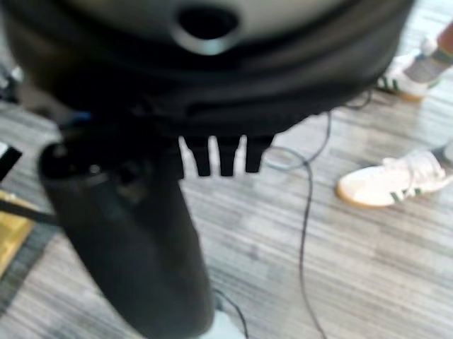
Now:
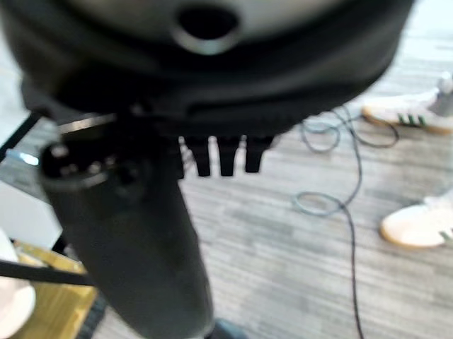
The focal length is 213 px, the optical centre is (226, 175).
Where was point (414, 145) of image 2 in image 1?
[383, 110]
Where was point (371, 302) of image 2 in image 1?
[317, 253]
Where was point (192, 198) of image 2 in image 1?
hidden
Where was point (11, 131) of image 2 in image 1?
out of view
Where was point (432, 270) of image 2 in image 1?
[377, 229]
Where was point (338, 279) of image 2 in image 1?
[290, 230]
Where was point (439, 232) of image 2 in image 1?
[391, 193]
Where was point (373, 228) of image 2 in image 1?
[330, 186]
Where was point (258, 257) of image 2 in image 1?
[215, 206]
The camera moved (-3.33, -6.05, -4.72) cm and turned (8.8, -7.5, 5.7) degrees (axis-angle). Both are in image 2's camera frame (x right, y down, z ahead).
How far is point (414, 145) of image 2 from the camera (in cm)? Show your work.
In image 1: (383, 110)
Lens distortion: small
Without the rotation = (383, 110) rotated by (-8.8, 7.5, -5.7) degrees = (416, 122)
Disparity in y = 122 - 145 = -23 px
Pixels from centre = 122 - 175 = -53 px
Depth = (focal length * move down - pixels from centre * move ahead) / disparity = (213 * (-6.05) - (-53) * (-4.72)) / (-23) = (-1288.65 - 250.16) / (-23) = -1538.81 / (-23) = 66.9 cm
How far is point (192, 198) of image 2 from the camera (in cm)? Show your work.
In image 1: hidden, so can't triangulate
Depth ≈ 74.0 cm
